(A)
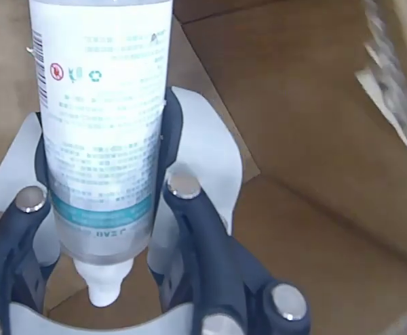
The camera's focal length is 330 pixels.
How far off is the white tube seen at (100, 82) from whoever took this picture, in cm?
7.9 cm from the camera.
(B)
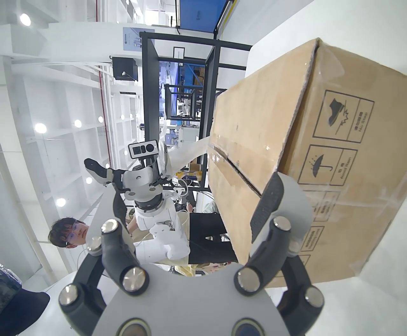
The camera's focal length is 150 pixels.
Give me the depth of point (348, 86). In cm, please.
Roughly 10.5 cm.
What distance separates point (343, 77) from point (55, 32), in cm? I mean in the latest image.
Approximately 464.4 cm.
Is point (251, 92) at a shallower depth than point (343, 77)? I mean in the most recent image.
No.
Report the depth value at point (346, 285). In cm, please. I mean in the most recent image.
Maybe 21.1 cm.
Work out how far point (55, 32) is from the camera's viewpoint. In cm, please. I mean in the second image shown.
Looks like 259.2 cm.
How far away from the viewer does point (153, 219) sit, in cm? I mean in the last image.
Approximately 37.8 cm.
